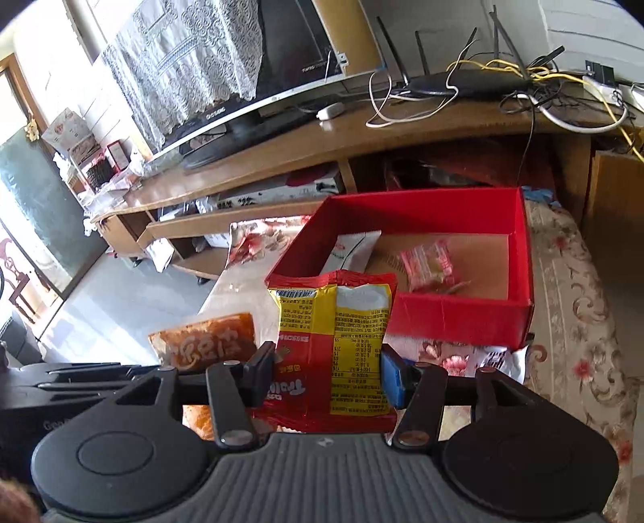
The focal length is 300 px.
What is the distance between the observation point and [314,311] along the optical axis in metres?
0.14

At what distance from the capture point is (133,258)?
150.1 centimetres

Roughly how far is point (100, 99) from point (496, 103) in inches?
64.12

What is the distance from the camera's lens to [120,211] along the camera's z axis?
3.003 feet

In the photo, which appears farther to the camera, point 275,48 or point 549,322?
point 275,48

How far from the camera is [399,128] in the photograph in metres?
0.40

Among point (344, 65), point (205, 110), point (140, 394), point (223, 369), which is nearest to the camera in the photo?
point (140, 394)

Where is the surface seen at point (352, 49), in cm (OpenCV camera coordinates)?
(5.6, -46.0, 46.8)

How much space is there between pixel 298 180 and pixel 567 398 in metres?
0.54

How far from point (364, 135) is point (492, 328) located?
337 mm

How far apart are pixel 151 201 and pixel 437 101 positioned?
735mm

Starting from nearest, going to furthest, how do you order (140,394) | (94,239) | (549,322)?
(140,394), (549,322), (94,239)

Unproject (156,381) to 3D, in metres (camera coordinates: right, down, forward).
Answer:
(-0.051, 0.031, 0.078)

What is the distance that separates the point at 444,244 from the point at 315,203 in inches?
9.26

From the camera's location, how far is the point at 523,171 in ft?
1.45

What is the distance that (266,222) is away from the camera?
1.863 feet

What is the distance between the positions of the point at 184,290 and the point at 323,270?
2.998ft

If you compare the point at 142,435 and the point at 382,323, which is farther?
the point at 382,323

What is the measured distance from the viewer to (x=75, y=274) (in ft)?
6.33

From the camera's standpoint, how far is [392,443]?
0.06m

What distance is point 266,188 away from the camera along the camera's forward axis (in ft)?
1.92

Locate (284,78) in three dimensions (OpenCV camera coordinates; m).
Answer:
(-0.090, -0.453, 0.560)

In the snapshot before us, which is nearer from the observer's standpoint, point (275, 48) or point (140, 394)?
point (140, 394)
